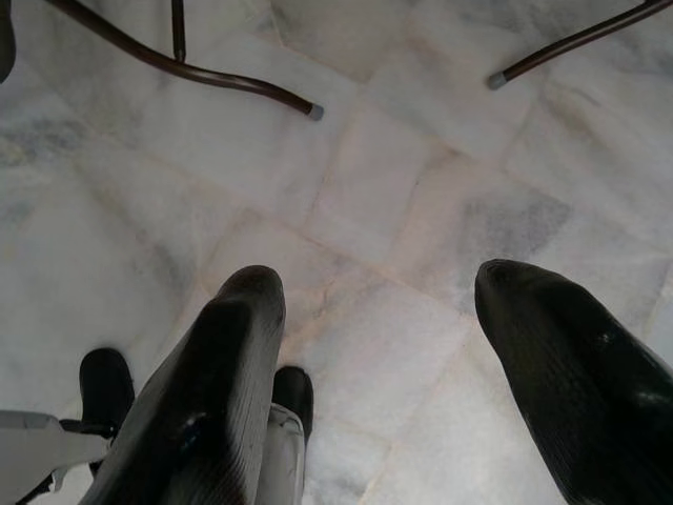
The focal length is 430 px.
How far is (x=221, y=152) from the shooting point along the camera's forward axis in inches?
29.23

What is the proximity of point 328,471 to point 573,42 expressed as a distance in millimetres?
809

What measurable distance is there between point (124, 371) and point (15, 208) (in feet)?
1.140

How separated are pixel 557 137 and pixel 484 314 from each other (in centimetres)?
79.7

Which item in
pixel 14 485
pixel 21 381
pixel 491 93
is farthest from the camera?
pixel 491 93

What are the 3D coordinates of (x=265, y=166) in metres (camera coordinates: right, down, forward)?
(-0.127, -0.146, 0.738)

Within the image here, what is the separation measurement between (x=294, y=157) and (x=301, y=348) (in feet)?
1.075

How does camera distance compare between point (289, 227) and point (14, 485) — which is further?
point (289, 227)

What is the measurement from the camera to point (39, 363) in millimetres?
670

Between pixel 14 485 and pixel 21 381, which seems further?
pixel 21 381

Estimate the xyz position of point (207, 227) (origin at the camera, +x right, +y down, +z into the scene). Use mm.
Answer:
(-221, -38, 715)

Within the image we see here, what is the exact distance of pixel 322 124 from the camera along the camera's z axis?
2.484ft

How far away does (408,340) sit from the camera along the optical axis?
68.6 centimetres

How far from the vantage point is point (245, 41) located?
79.2 centimetres

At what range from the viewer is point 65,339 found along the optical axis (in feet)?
2.220

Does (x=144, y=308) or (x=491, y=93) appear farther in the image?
(x=491, y=93)

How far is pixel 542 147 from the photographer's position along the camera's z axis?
76.4 cm

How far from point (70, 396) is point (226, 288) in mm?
733

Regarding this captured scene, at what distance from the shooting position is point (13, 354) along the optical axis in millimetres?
672

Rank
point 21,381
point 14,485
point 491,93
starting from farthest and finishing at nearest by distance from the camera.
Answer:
point 491,93 → point 21,381 → point 14,485

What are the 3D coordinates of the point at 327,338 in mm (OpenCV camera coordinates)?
(-17, 141, 683)

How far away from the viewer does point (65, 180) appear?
0.732 m

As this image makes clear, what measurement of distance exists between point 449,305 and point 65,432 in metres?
0.547
